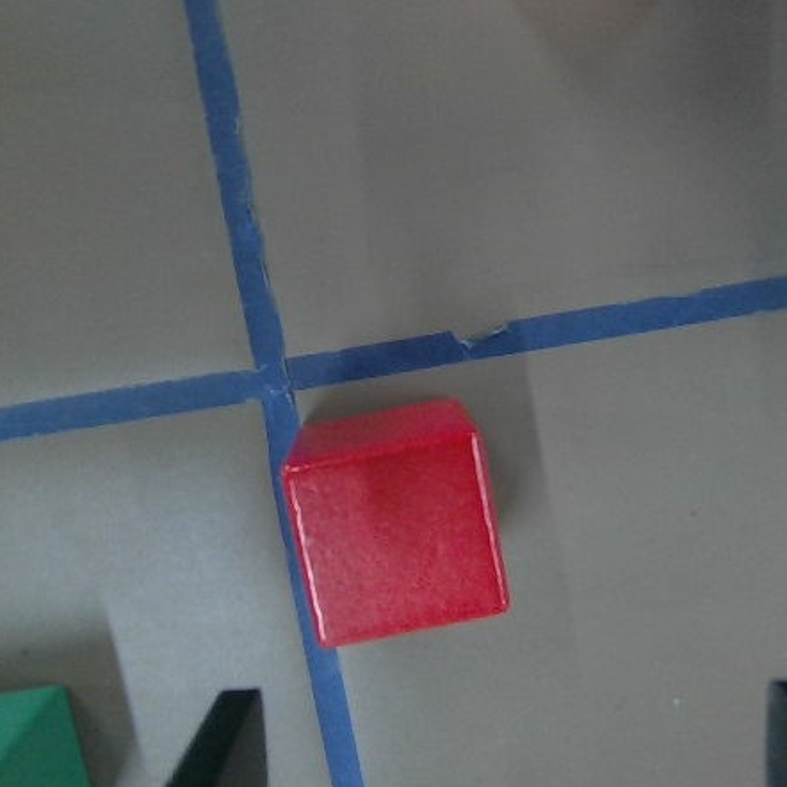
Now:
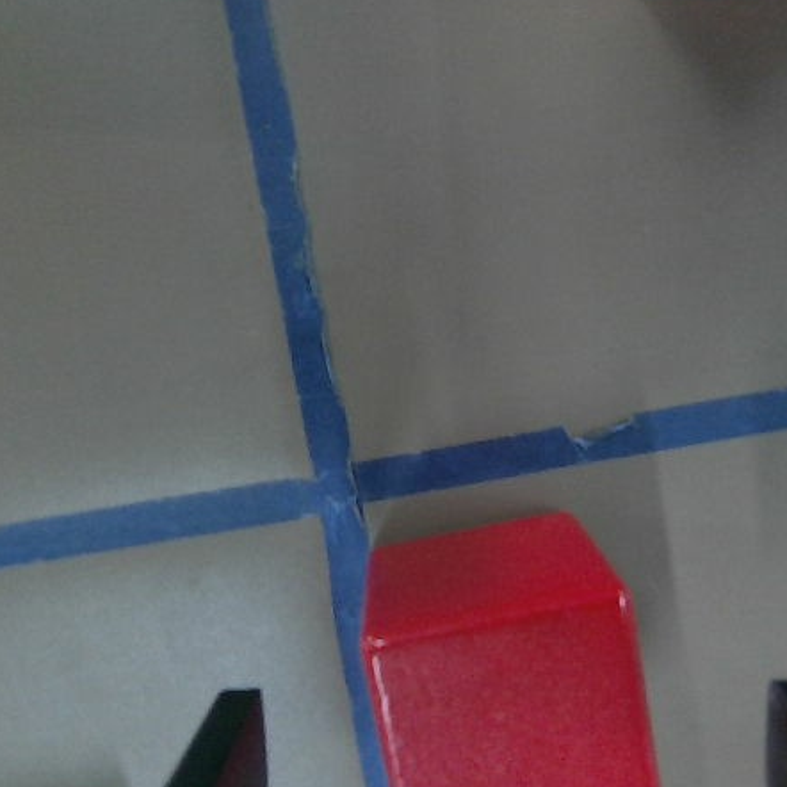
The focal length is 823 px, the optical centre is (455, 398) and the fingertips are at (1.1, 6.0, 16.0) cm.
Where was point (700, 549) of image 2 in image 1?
[561, 429]
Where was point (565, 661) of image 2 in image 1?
[431, 483]
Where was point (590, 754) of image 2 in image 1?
[451, 554]
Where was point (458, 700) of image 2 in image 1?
[353, 512]
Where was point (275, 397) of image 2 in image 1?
[224, 305]
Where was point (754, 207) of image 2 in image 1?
[600, 159]
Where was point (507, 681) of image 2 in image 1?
[389, 498]
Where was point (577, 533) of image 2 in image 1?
[458, 409]
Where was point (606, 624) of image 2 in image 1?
[462, 456]
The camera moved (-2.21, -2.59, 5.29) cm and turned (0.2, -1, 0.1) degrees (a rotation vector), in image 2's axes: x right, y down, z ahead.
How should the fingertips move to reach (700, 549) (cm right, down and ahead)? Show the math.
Same point in image 1: (561, 429)
Lens distortion: small
Without the rotation = (561, 429) rotated by (-0.2, 1, -0.1) degrees = (576, 432)
Disparity in x = 576 − 700 = -124 px
Pixels from centre = 576 − 455 = 121 px
Depth = (focal length × move right − pixels from centre × move ahead) ÷ disparity = (823 × (-2.21) − 121 × 5.29) ÷ (-124) = (-1818.83 − 640.09) ÷ (-124) = -2458.92 ÷ (-124) = 19.8 cm
Right of the camera = (x − centre x) × depth ÷ focal length = (700 − 455) × 19.8 ÷ 823 = 5.9 cm
Down from the camera = (y − centre y) × depth ÷ focal length = (549 − 398) × 19.8 ÷ 823 = 3.6 cm
From the fingertips = (right, down, depth) − fingertips = (5.9, 3.6, 19.8) − (1.1, 6.0, 16.0) = (4.8, -2.4, 3.8) cm
Would closing now pinch that exact spot? no
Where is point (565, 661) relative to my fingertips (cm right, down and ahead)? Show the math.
Same point in image 1: (431, 483)
Lens distortion: small
Without the rotation = (431, 483) rotated by (-0.2, 1, -0.1) degrees = (446, 486)
Disparity in y = 486 − 661 = -175 px
Pixels from centre = 486 − 398 = 88 px
Depth = (focal length × move down − pixels from centre × move ahead) ÷ disparity = (823 × (-2.59) − 88 × 5.29) ÷ (-175) = (-2131.57 − 465.52) ÷ (-175) = -2597.09 ÷ (-175) = 14.8 cm
Right of the camera = (x − centre x) × depth ÷ focal length = (565 − 455) × 14.8 ÷ 823 = 2.0 cm
Down from the camera = (y − centre y) × depth ÷ focal length = (661 − 398) × 14.8 ÷ 823 = 4.7 cm
From the fingertips = (right, down, depth) − fingertips = (2.0, 4.7, 14.8) − (1.1, 6.0, 16.0) = (0.9, -1.3, -1.2) cm
Would closing now pinch that exact spot? maybe
